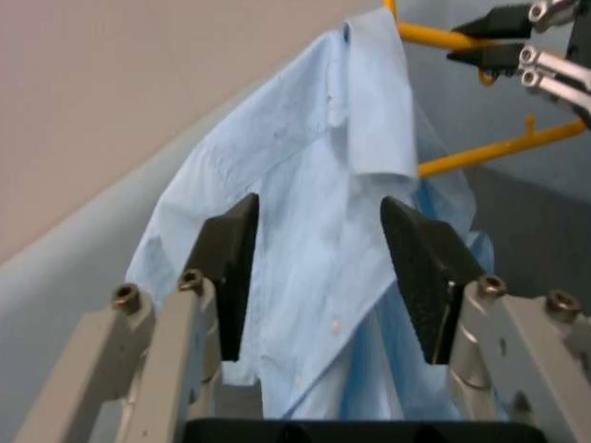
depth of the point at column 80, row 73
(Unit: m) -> 0.498 meters.
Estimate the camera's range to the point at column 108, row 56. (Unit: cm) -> 50.7 centimeters.
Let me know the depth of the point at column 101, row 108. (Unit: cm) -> 52.3 centimeters.
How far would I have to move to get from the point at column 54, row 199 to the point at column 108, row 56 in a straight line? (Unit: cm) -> 21.1 centimeters.
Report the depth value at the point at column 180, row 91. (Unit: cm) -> 56.4 centimeters.
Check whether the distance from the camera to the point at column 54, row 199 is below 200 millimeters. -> No.
